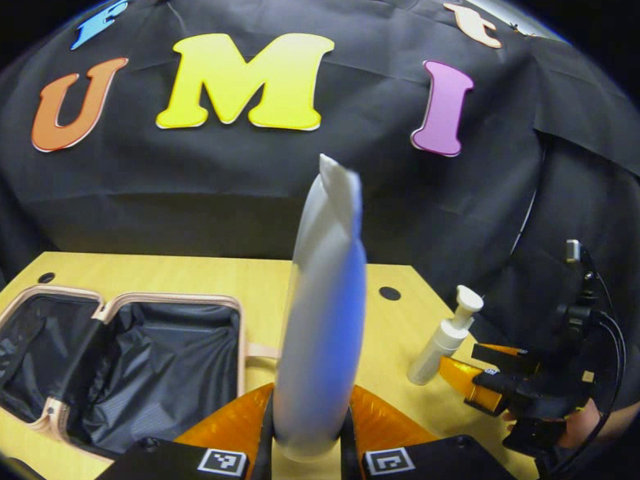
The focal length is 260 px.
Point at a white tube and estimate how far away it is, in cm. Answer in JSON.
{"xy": [326, 283], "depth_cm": 7.1}
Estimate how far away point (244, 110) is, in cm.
39.0
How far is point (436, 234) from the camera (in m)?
0.62
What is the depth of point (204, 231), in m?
0.52
